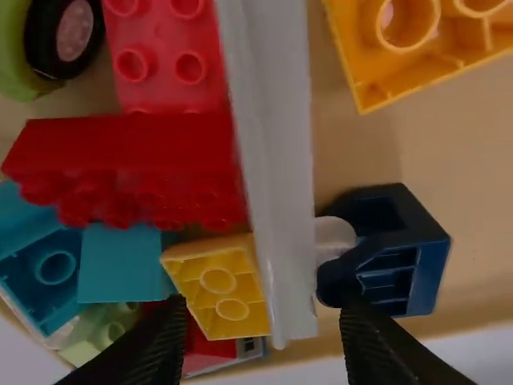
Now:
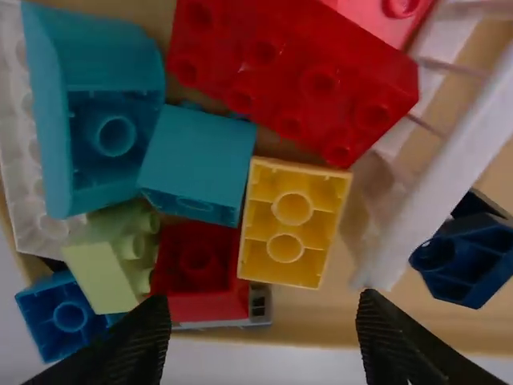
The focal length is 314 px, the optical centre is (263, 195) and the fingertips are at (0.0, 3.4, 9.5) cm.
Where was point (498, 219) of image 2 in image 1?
[391, 236]
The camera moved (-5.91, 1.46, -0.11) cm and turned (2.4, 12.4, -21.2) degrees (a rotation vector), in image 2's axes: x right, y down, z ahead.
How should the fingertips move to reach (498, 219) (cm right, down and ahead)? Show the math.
Same point in image 1: (391, 236)
Lens distortion: small
Without the rotation = (391, 236) rotated by (-2.4, -12.4, 21.2) degrees = (295, 276)
Parallax in x = 295 − 498 = -203 px
Pixels from centre = 295 − 263 = 32 px
Depth = (focal length × move right − pixels from centre × move ahead) ÷ parallax = (314 × (-5.91) − 32 × (-0.11)) ÷ (-203) = (-1855.74 − (-3.52)) ÷ (-203) = -1852.22 ÷ (-203) = 9.1 cm
Right of the camera = (x − centre x) × depth ÷ focal length = (498 − 263) × 9.1 ÷ 314 = 6.8 cm
Down from the camera = (y − centre y) × depth ÷ focal length = (219 − 195) × 9.1 ÷ 314 = 0.7 cm
From the fingertips = (right, down, depth) − fingertips = (6.8, 0.7, 9.1) − (0.0, 3.4, 9.5) = (6.8, -2.7, -0.4) cm
Between the fingers? no
